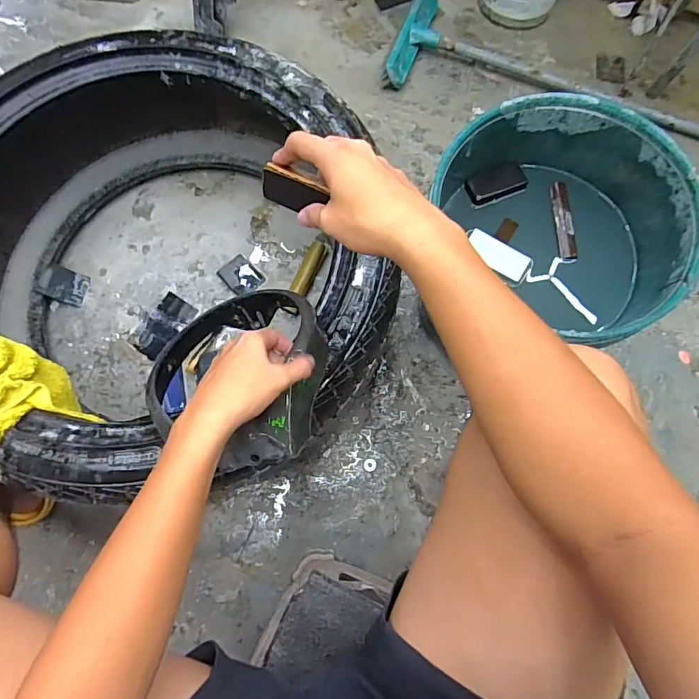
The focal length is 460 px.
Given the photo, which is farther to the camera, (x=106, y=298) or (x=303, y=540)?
(x=106, y=298)

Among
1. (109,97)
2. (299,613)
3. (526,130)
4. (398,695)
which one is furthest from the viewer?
(109,97)

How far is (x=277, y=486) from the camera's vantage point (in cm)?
73.6

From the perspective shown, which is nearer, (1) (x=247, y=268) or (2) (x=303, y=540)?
(2) (x=303, y=540)

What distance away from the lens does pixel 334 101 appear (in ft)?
2.131

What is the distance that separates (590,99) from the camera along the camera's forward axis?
0.549m

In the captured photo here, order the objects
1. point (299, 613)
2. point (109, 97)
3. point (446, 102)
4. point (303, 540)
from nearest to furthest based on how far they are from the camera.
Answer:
point (299, 613) → point (303, 540) → point (109, 97) → point (446, 102)

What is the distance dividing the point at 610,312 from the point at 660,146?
0.209 m

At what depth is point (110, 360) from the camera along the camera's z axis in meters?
0.807

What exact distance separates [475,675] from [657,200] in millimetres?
573

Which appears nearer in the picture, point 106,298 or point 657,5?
point 106,298

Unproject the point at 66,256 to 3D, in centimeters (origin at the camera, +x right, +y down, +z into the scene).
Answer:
(-51.2, -16.8, 84.6)

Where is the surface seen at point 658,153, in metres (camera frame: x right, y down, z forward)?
(0.374, -0.236, 0.545)

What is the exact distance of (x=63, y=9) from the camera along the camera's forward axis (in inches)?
41.04

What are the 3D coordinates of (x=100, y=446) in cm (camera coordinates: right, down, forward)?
(-27.8, 10.9, 52.1)

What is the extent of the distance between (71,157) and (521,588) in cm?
96.6

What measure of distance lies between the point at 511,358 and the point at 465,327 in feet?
0.113

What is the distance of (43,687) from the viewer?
26.2cm

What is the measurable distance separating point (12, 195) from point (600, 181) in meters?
0.938

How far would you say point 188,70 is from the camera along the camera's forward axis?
0.674 meters

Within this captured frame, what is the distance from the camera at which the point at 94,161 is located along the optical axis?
868 mm

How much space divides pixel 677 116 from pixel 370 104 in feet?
2.055

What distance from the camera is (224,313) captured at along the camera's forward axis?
615 millimetres
